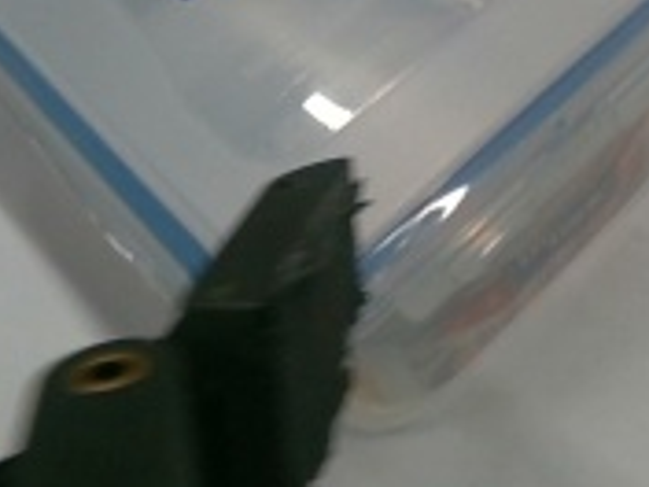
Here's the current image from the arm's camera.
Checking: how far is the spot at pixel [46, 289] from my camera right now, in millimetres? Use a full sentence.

The distance from the camera to the spot at pixel [46, 289] is 235 millimetres.

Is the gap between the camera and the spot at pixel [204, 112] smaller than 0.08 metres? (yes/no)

No.

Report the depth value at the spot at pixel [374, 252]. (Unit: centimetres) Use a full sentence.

The distance from the camera to the spot at pixel [374, 252] is 12.5 centimetres.

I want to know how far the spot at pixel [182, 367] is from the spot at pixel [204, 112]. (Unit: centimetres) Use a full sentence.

The distance of the spot at pixel [182, 367] from the spot at pixel [204, 112] is about 9.1 centimetres.

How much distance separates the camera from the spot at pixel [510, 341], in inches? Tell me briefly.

The depth of the spot at pixel [510, 341] is 7.3 inches.

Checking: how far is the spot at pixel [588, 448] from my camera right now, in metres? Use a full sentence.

Seen from the camera, the spot at pixel [588, 448] lies at a depth of 0.167 metres.

